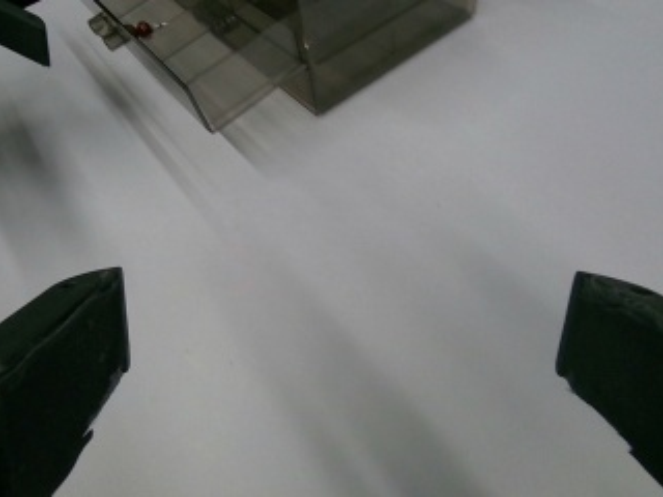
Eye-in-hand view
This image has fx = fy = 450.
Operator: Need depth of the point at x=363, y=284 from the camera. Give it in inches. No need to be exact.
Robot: 8 inches from the camera.
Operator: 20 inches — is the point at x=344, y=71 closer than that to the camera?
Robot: Yep.
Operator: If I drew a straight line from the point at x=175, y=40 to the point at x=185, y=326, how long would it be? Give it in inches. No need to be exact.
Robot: It's about 9 inches.
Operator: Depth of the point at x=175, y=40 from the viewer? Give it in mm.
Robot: Roughly 335 millimetres from the viewpoint.
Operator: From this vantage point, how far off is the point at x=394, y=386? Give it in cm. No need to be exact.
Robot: 19 centimetres or so.
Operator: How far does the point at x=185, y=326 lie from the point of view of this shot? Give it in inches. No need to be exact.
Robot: The camera is 8 inches from the point at x=185, y=326.
